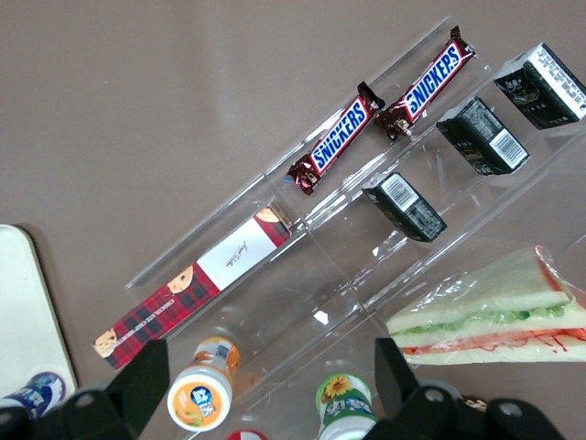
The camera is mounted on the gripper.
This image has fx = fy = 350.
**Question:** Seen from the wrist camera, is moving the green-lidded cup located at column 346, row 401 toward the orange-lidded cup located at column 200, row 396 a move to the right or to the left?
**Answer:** left

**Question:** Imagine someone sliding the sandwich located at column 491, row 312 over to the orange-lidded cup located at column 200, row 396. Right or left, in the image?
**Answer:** left

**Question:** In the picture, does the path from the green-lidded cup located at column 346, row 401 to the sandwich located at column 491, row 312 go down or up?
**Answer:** up

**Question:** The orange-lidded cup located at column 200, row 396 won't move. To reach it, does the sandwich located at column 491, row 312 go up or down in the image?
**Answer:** down

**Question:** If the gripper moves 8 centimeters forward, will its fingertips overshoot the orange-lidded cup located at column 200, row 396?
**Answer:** no

